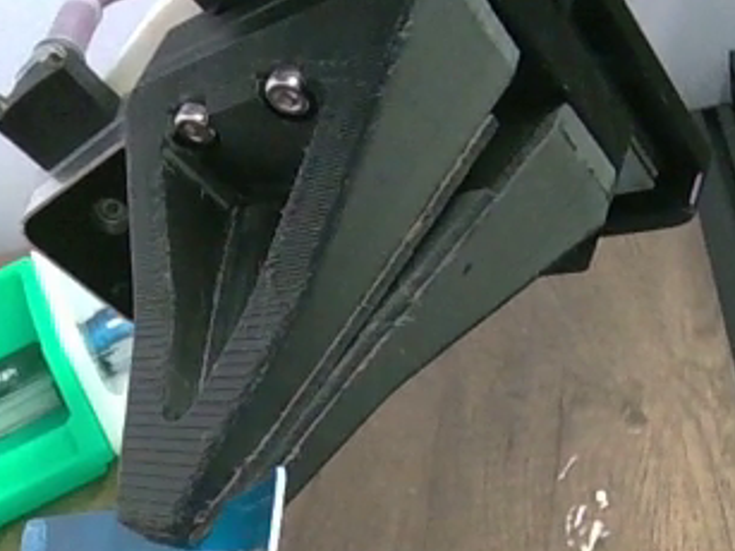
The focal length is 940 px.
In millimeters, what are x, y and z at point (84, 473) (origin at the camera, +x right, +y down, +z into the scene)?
(-155, 108, 493)

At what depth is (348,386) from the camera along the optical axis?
12.3cm

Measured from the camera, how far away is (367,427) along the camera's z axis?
48.4 cm

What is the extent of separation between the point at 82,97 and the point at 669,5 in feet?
1.965

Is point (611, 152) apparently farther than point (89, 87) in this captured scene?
No

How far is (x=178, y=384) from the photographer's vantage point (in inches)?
5.04

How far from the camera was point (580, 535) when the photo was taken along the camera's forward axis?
389 millimetres

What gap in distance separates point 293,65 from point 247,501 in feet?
0.193

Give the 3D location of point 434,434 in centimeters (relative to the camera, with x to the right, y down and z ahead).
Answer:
(3.2, 7.9, 46.5)

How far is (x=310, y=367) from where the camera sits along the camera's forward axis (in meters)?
0.118

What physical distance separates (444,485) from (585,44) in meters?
0.309

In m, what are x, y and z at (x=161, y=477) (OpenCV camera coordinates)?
(-0.027, 0.026, 0.118)

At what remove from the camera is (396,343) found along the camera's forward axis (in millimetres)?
126

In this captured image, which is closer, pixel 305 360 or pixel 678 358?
pixel 305 360

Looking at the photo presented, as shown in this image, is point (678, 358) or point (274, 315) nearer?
point (274, 315)

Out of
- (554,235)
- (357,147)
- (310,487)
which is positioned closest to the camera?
(357,147)

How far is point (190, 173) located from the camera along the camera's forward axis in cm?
15.0

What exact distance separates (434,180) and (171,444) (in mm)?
48

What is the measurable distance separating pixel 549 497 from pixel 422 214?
0.315m

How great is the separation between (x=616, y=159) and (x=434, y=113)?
0.122 ft

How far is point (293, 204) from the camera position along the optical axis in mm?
121

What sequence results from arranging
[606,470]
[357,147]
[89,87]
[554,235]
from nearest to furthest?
[357,147] < [554,235] < [89,87] < [606,470]

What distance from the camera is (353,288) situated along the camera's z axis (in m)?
0.119
